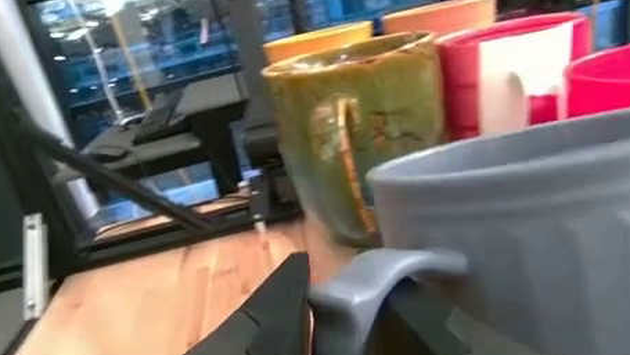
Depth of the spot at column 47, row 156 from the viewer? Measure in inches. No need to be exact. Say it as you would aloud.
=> Twenty-five inches.
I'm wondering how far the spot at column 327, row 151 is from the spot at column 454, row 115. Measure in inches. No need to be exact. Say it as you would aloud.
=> Five inches.
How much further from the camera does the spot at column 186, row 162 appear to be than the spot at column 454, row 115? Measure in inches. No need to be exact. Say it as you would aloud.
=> Thirty-two inches.
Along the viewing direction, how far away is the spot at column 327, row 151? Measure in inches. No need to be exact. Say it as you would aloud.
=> Eight inches.
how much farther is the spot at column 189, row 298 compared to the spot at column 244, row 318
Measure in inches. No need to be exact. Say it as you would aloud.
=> Nineteen inches.
